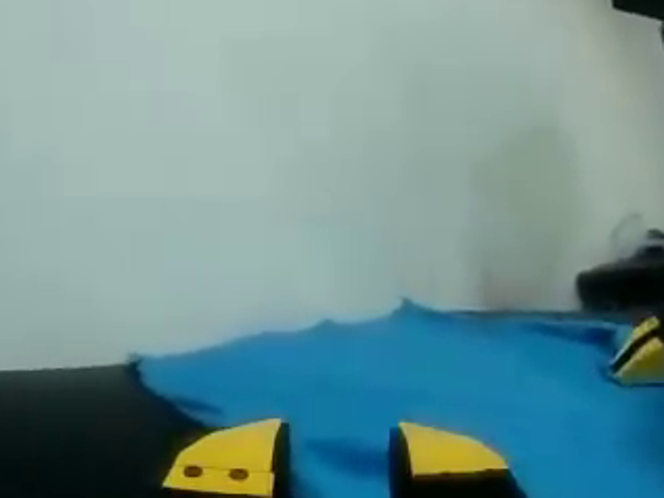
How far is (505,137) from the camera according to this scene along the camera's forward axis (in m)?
1.06

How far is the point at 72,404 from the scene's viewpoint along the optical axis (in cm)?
32.5

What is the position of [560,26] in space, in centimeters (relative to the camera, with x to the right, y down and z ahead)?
(83.1, -80.3, 130.7)

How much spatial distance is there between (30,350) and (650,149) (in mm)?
2283

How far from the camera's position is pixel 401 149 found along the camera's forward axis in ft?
2.80

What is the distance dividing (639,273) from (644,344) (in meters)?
1.06

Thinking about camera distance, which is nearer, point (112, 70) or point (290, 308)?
point (112, 70)

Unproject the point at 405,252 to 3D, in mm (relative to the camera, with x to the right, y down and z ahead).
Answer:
(141, 6, 848)

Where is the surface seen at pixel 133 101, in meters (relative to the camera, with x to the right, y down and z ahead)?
(-0.287, -0.208, 0.565)

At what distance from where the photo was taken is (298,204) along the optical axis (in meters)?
0.72

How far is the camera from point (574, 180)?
1265 millimetres

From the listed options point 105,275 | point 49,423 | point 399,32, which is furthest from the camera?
point 399,32

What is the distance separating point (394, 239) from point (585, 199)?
87.4 cm

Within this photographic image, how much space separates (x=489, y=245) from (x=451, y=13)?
598 millimetres

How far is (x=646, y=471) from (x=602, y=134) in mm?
1625

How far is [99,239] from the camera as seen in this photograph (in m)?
0.54

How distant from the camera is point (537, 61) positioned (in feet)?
3.92

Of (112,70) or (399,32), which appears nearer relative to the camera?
(112,70)

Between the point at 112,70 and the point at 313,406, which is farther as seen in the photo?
the point at 112,70

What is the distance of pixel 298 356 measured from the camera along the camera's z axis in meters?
0.47

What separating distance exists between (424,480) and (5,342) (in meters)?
0.58

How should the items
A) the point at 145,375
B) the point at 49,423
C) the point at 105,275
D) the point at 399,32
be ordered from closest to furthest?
1. the point at 49,423
2. the point at 145,375
3. the point at 105,275
4. the point at 399,32

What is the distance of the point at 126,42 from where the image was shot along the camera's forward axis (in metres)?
0.56
